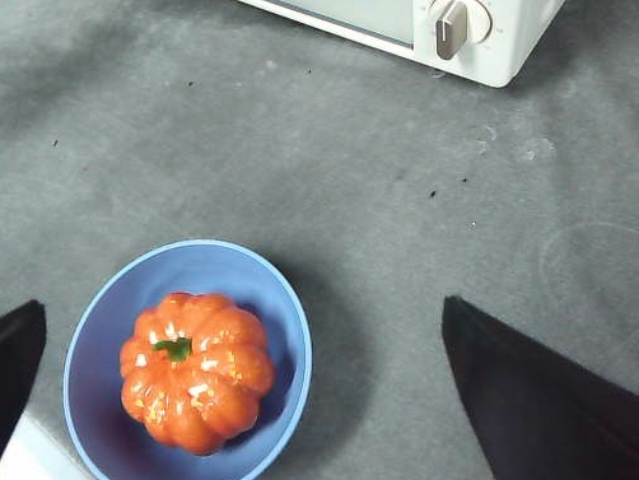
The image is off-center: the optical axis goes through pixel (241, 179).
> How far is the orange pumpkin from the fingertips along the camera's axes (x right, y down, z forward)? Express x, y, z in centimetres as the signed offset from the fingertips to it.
[-2.4, 6.5, 16.9]
